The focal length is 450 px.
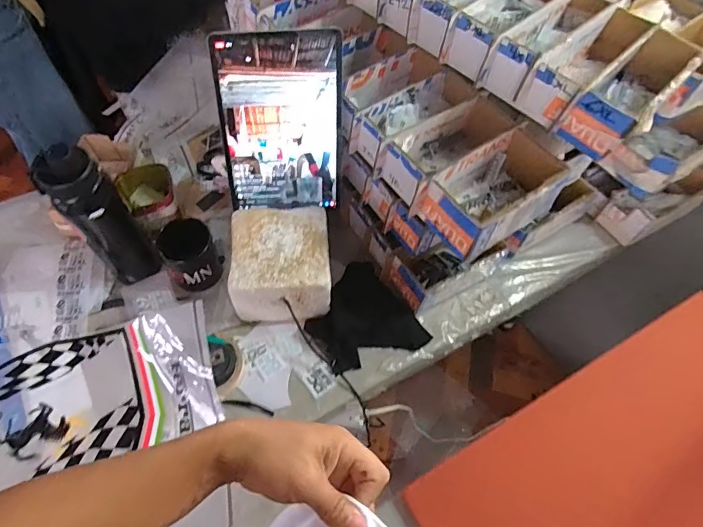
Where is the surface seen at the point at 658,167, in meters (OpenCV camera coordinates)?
(0.437, -0.138, 0.694)

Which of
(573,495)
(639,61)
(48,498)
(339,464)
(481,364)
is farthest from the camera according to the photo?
(481,364)

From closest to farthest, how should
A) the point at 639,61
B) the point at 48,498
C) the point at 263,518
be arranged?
the point at 48,498 → the point at 639,61 → the point at 263,518

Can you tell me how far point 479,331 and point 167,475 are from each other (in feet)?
1.676

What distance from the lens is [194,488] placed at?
33.0 centimetres

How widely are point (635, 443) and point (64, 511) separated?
51.4 cm

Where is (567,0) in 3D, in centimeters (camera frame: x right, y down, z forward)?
(27.9, -34.4, 61.9)

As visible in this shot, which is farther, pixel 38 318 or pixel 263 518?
pixel 263 518

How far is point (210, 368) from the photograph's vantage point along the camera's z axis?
1.903 feet

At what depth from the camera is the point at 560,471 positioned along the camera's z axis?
0.489m

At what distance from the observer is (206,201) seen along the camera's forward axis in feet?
2.639

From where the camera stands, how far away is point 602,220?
78.5 cm

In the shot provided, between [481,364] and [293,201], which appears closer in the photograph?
[293,201]

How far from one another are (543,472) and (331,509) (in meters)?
0.272

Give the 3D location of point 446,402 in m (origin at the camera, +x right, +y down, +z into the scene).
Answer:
(0.276, 0.414, 1.377)

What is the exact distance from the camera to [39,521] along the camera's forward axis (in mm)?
272

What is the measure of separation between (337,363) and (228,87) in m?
0.401

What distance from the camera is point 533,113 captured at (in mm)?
595

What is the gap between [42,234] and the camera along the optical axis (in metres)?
0.734

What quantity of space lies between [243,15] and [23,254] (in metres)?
0.544

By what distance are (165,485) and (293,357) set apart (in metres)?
0.345

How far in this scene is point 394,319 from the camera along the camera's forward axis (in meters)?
0.723
